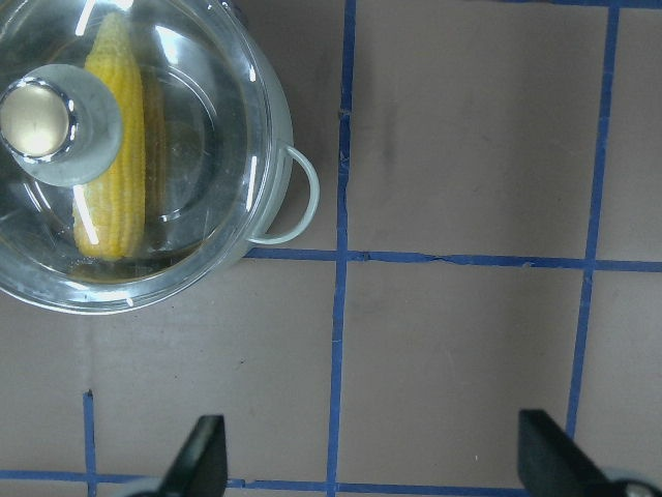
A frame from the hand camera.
[INFO] the lid near (185,155) lateral offset from the fingertips: left by 13.8 cm
[INFO] Wrist image vertical direction from the gripper axis for the lid near (185,155): up
[INFO] axial distance tip to the lid near (185,155): 26.1 cm
